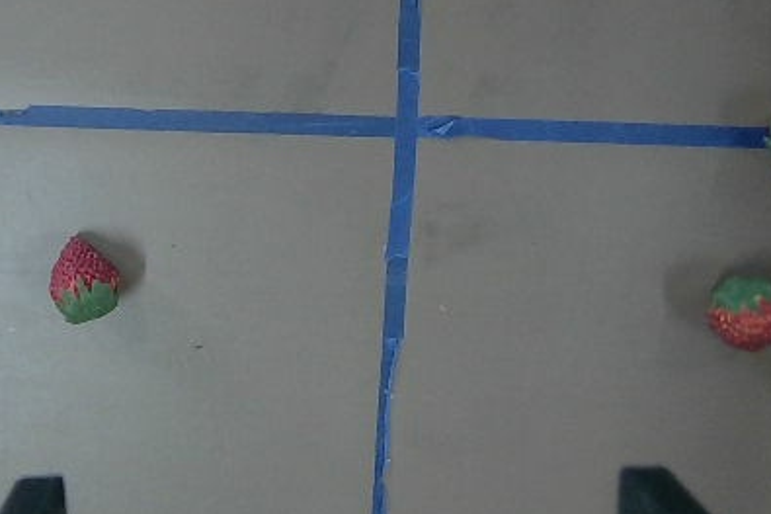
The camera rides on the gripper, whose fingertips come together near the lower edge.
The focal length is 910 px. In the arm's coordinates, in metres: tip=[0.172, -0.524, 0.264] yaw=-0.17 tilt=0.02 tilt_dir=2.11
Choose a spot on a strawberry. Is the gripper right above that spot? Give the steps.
Strawberry: pixel (81, 286)
Where the gripper would land: (307, 239)
Error right in the picture ≈ -0.100 m
Error up in the picture ≈ -0.014 m
Picture right, in the arm's axes = (cos(yaw), sin(yaw)) = (cos(-0.17), sin(-0.17)) = (0.986, -0.169)
Picture up, in the arm's axes = (-sin(yaw), cos(yaw)) = (0.169, 0.986)
Move = error right * picture right + error up * picture up = -0.100 * (0.986, -0.169) + (-0.014) * (0.169, 0.986) = (-0.101, 0.003) m
Goal = tip + move = (0.172, -0.524) + (-0.101, 0.003) = (0.071, -0.521) m
Length of the move = sqrt((-0.101)^2 + 0.003^2) = 0.101 m
Lined up (within 0.02 m)? 0.101 >= 0.02, so no
